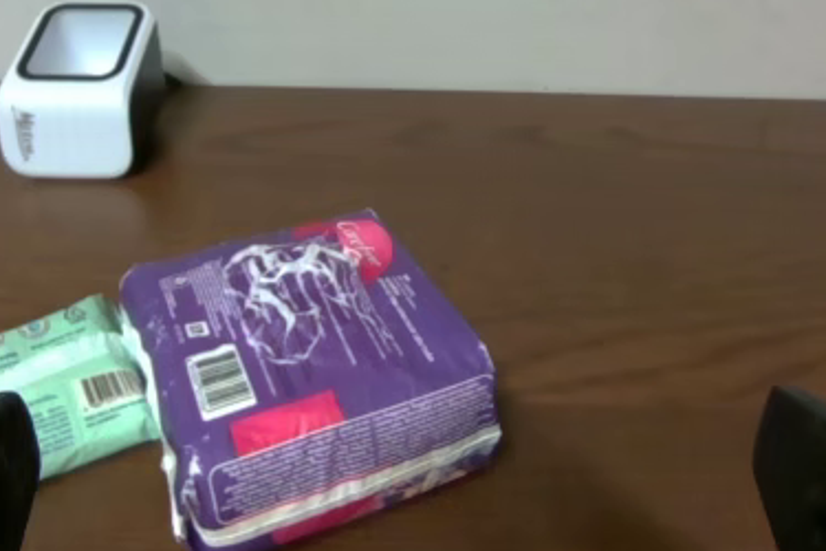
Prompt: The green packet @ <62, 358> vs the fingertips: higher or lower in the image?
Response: Higher

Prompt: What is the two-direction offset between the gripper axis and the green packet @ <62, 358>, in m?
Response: Left: 0.13 m / down: 0.11 m

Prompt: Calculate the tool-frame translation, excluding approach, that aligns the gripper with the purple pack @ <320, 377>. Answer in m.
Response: Left: 0.02 m / down: 0.08 m

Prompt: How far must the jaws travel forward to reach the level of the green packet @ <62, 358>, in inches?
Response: Approximately 6 in

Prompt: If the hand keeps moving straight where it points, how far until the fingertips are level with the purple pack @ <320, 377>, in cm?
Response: Approximately 12 cm

